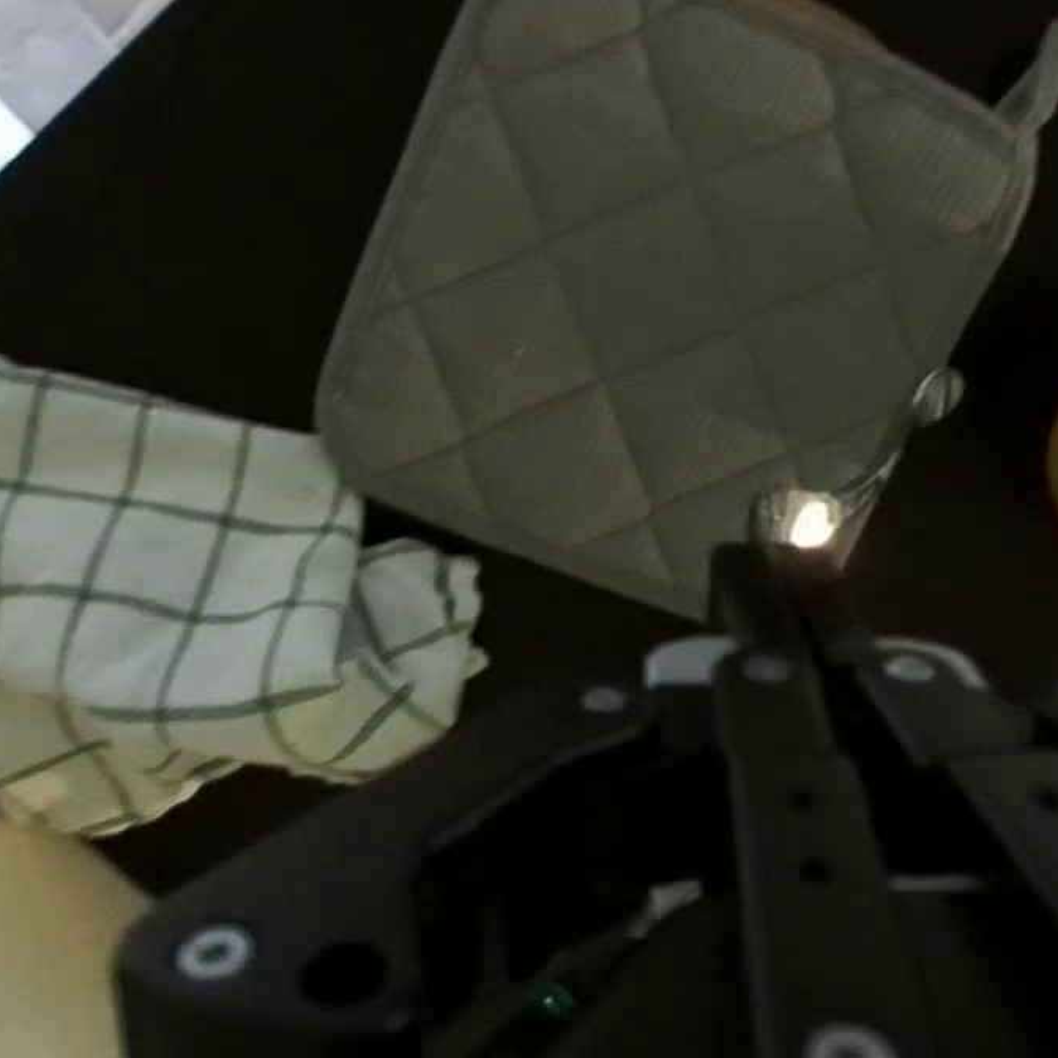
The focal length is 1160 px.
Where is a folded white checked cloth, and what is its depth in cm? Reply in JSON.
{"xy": [137, 587], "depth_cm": 39.3}
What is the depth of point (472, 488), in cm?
42.2
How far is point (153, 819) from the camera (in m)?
0.447
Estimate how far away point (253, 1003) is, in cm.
8.2
